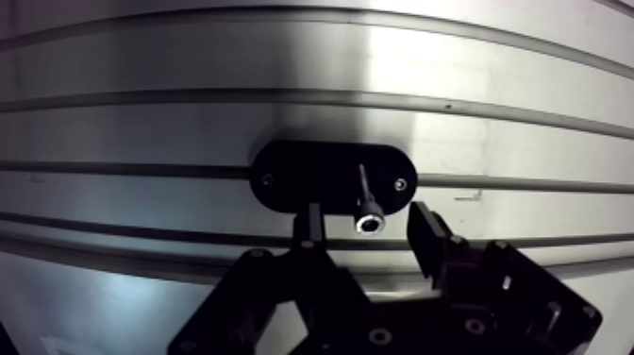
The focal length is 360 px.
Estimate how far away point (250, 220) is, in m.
0.242
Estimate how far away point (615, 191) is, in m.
0.229
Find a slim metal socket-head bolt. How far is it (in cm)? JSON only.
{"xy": [365, 194], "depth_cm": 19.7}
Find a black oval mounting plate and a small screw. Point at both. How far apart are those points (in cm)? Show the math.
Black oval mounting plate: pixel (311, 179), depth ≈ 21.8 cm
Small screw: pixel (268, 177), depth ≈ 21.8 cm
Gap in the image plane ≈ 2.6 cm
Depth gap = 21.8 − 21.8 = 0.0 cm
Straight-line distance = √(gap in the image plane² + depth gap²) = √(2.6² + 0.0²) = 2.6 cm
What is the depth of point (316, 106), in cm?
21.3
